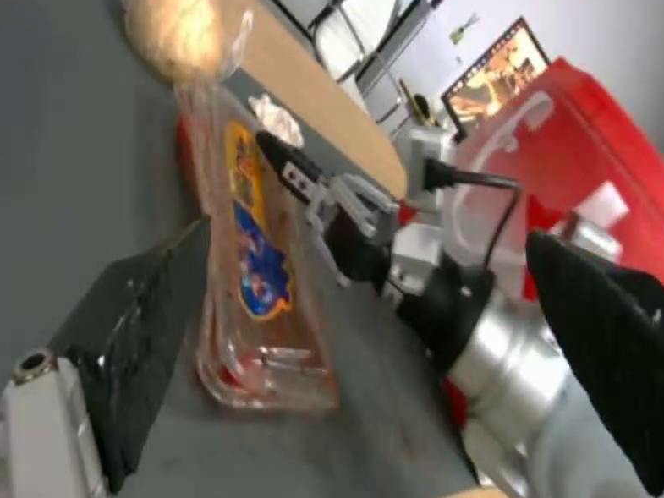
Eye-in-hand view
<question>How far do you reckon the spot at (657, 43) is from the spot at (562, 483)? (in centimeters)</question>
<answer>Approximately 493.1 cm</answer>
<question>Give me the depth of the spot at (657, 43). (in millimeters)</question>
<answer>Approximately 3849 mm</answer>
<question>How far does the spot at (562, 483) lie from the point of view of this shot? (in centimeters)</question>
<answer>Approximately 25.0 cm</answer>
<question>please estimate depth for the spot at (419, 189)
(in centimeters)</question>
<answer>Approximately 27.0 cm</answer>
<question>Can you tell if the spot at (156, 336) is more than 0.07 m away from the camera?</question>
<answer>Yes</answer>
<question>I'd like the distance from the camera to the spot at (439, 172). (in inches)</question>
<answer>Approximately 10.3 in</answer>
